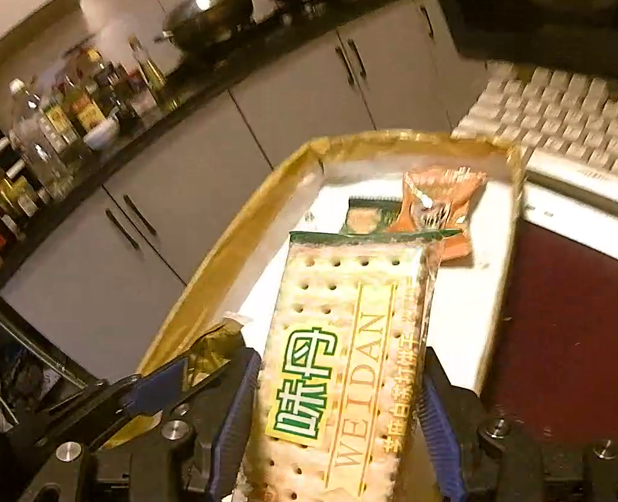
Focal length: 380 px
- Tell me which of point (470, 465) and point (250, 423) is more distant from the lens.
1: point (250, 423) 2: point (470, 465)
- 1
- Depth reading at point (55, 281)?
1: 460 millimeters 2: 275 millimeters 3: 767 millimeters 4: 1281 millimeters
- 3
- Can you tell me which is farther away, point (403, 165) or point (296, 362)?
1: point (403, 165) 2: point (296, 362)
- 1
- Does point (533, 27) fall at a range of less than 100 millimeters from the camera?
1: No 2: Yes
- 1
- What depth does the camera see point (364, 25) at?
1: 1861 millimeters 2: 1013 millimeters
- 2
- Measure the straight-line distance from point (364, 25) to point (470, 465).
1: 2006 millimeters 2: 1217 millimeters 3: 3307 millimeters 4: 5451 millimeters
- 2
